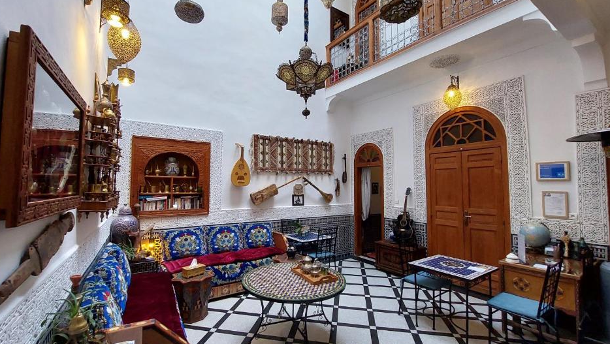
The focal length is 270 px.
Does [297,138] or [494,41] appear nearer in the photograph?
[494,41]

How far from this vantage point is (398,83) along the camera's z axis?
5.29 metres

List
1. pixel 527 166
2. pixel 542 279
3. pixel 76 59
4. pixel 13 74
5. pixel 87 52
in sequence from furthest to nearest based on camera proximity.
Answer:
1. pixel 527 166
2. pixel 542 279
3. pixel 87 52
4. pixel 76 59
5. pixel 13 74

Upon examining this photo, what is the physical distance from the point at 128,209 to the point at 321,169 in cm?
368

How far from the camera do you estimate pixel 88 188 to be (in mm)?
2028

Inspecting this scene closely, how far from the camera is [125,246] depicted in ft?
10.8

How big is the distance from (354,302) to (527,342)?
72.7 inches

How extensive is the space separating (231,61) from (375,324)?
15.7ft

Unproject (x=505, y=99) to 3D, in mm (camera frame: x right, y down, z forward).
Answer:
(2885, -1046, 4099)

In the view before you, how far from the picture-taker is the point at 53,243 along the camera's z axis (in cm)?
126

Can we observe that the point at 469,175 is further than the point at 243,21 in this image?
No

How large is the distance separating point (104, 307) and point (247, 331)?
1827 millimetres

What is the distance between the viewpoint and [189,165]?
471 cm

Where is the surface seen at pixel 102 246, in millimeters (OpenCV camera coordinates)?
(-2276, 835, 2968)

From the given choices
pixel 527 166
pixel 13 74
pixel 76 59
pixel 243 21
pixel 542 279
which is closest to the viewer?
pixel 13 74

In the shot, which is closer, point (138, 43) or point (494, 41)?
point (138, 43)

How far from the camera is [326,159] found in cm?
613

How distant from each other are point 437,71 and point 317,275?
397cm

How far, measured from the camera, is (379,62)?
4883 mm

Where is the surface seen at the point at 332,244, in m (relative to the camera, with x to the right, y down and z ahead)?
(0.57, 1.54, 5.84)

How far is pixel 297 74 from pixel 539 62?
334cm

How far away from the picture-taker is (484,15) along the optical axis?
361 cm

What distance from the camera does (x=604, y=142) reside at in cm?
292
